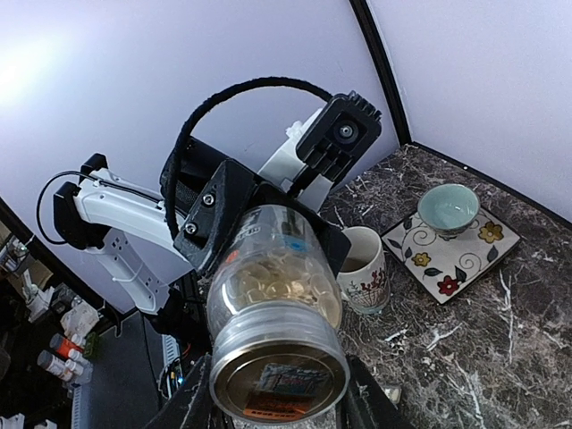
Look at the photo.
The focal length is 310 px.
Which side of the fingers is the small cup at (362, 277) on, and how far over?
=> That's 120 millimetres right.
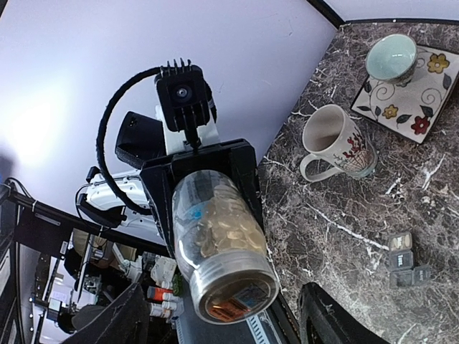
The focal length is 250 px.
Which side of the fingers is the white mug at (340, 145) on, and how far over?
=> That's 181 millimetres right.
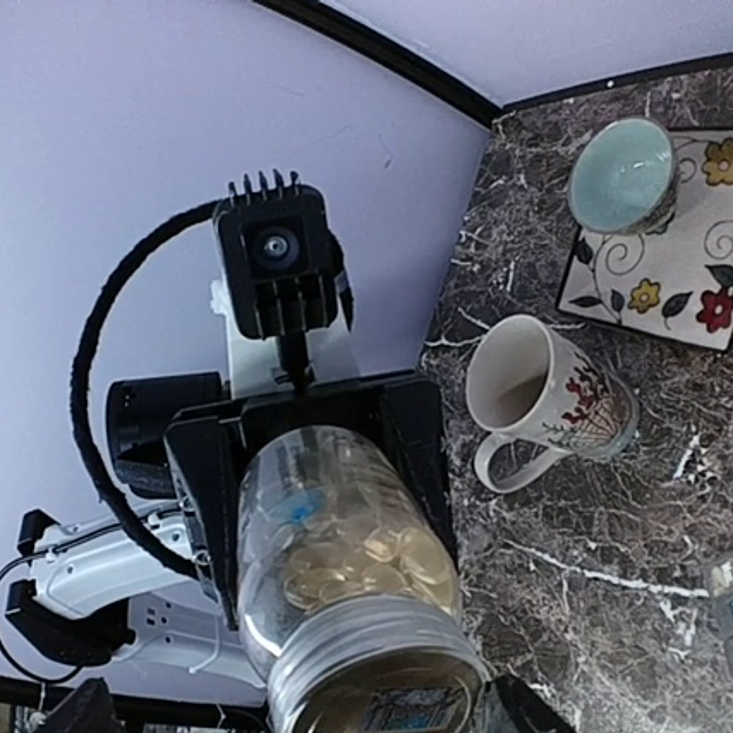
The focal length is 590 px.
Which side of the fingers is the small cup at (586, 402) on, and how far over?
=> That's 215 millimetres right.
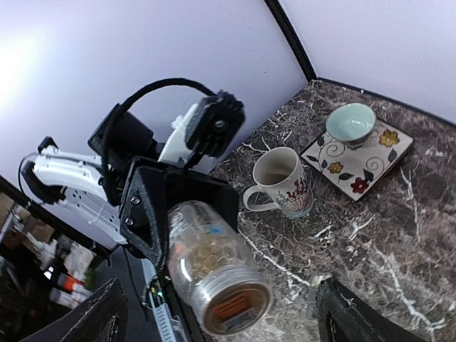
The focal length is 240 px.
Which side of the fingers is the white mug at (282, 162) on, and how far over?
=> That's 119 millimetres right.
